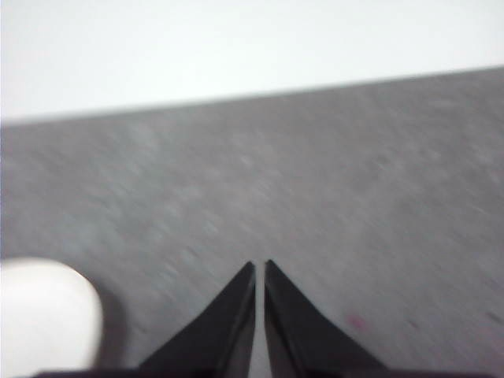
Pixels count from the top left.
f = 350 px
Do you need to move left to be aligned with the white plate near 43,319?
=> yes
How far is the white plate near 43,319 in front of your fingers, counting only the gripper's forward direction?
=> 12.4 cm forward.
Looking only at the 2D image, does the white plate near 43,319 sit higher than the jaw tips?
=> No.
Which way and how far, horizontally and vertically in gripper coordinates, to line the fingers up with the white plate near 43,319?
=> 17.2 cm left, 12.9 cm down.
